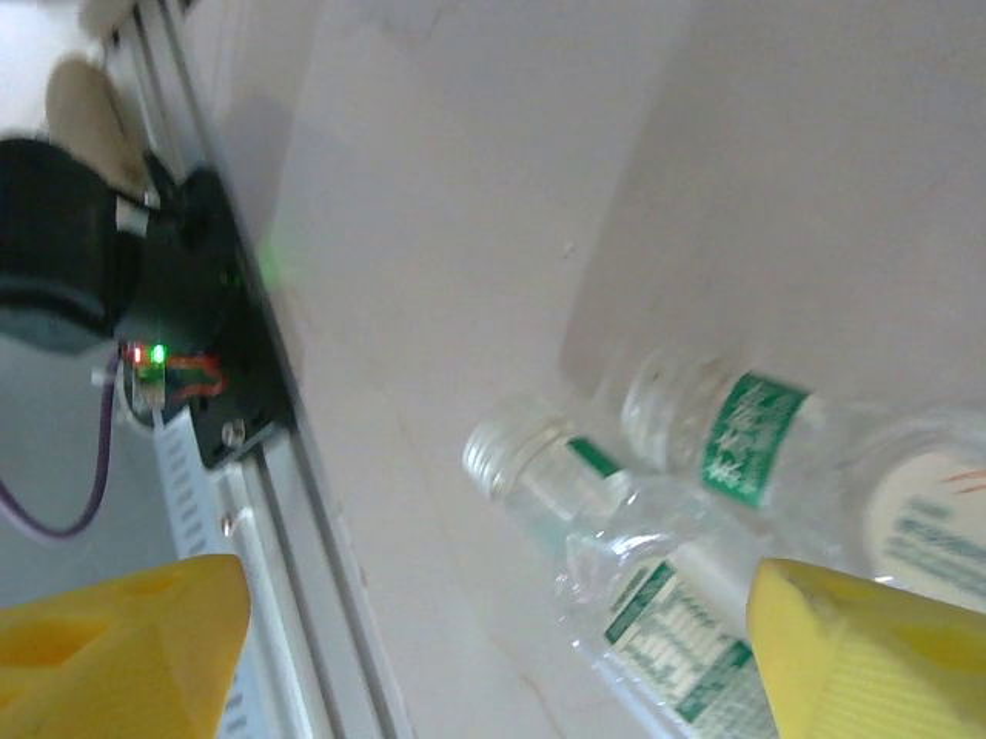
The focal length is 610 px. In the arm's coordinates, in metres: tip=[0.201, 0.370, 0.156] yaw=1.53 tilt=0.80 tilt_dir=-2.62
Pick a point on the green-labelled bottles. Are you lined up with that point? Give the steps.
Green-labelled bottles: pixel (740, 439)
Where the gripper would land if lowered vertically: (651, 540)
Error right in the image ≈ 0.025 m
Error up in the image ≈ 0.029 m
Image right, in the arm's axes = (cos(yaw), sin(yaw)) = (cos(1.53), sin(1.53)) = (0.041, 0.999)
Image up, in the arm's axes = (-sin(yaw), cos(yaw)) = (-0.999, 0.041)
Move = error right * image right + error up * image up = 0.025 * (0.041, 0.999) + 0.029 * (-0.999, 0.041) = (-0.028, 0.026) m
Goal = tip + move = (0.201, 0.370) + (-0.028, 0.026) = (0.173, 0.396) m
Length of the move = sqrt((-0.028)^2 + 0.026^2) = 0.038 m
Lined up (within 0.02 m)? 0.038 >= 0.02, so no
